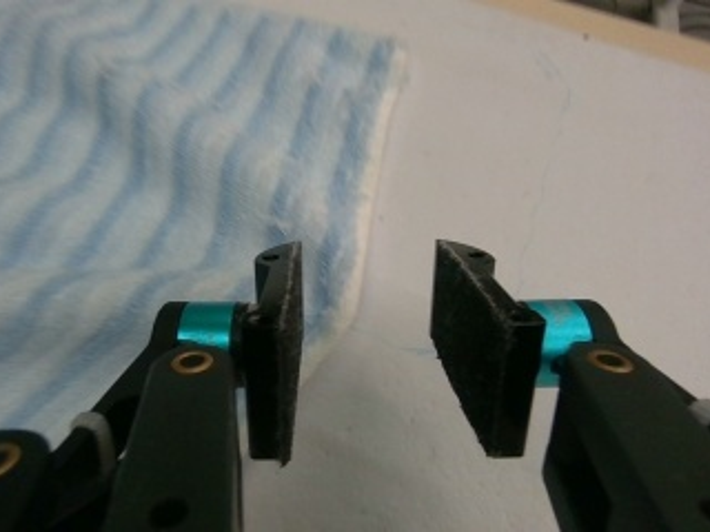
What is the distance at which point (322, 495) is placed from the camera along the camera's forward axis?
11.5 cm

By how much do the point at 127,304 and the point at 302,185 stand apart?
0.071 meters

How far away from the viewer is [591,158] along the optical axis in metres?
0.195

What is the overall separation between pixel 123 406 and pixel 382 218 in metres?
0.115

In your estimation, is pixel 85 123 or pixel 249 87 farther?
pixel 249 87

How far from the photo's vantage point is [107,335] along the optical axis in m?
0.129

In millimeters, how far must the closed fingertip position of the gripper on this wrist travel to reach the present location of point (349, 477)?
46

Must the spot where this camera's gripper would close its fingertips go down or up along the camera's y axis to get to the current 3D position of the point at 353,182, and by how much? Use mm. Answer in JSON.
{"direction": "up", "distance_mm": 36}

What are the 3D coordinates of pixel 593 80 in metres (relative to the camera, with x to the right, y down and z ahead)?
(0.107, -0.084, 0.225)

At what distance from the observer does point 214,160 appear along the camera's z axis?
0.171m

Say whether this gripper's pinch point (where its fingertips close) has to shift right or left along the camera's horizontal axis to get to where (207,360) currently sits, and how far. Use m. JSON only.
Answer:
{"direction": "left", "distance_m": 0.021}

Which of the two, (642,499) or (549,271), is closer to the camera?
(642,499)

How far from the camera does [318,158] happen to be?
17.8cm

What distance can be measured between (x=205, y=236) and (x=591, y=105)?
0.172 m

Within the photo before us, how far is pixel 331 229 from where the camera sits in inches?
6.29

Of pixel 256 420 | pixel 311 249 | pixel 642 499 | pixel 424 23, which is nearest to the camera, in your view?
pixel 642 499

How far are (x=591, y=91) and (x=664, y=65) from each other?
0.164 feet

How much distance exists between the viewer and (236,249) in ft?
0.495

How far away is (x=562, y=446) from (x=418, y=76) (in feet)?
0.586

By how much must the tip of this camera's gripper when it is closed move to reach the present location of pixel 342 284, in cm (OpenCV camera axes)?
(-0.4, -0.1, 3.6)

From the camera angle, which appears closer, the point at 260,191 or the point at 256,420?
the point at 256,420

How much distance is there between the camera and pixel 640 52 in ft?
0.799

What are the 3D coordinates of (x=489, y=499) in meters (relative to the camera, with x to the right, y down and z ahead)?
(0.032, 0.057, 0.119)

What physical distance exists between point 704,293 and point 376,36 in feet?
0.552

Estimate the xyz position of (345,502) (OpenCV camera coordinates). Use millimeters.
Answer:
(-3, 56, 114)

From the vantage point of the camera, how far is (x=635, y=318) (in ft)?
0.507

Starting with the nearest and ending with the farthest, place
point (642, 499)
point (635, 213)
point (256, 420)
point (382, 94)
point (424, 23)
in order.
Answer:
point (642, 499) → point (256, 420) → point (635, 213) → point (382, 94) → point (424, 23)
